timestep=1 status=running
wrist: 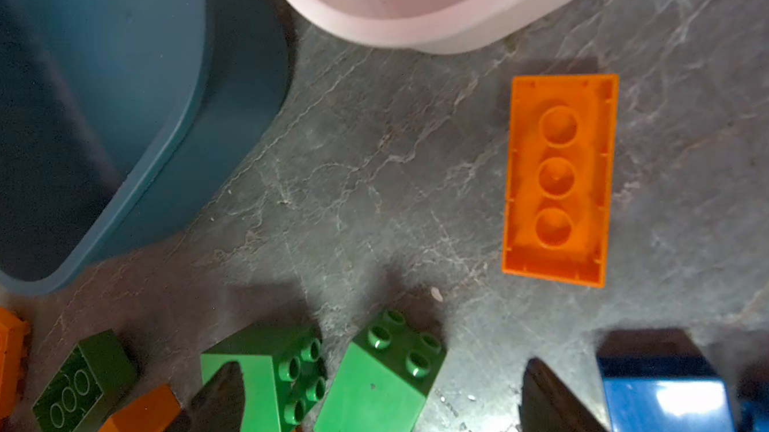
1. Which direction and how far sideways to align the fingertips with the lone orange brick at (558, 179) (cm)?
Right: 6.3 cm
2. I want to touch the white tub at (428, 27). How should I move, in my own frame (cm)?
Right: 1.3 cm, up: 7.4 cm, forward: 3.4 cm
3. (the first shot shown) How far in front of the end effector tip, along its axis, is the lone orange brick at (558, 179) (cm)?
About 5.4 cm
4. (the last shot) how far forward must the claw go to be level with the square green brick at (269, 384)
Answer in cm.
About 4.1 cm
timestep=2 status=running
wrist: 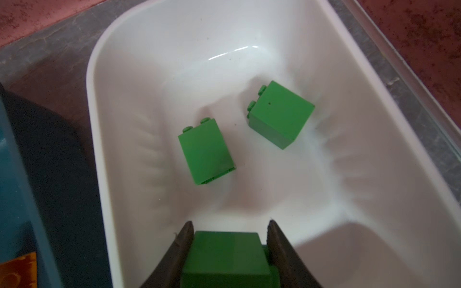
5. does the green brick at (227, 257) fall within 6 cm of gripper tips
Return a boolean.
True
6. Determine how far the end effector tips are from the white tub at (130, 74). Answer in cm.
About 13.2 cm
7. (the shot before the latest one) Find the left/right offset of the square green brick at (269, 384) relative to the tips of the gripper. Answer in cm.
Left: 4.1 cm
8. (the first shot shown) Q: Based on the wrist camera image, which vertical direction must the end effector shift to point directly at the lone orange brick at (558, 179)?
Up
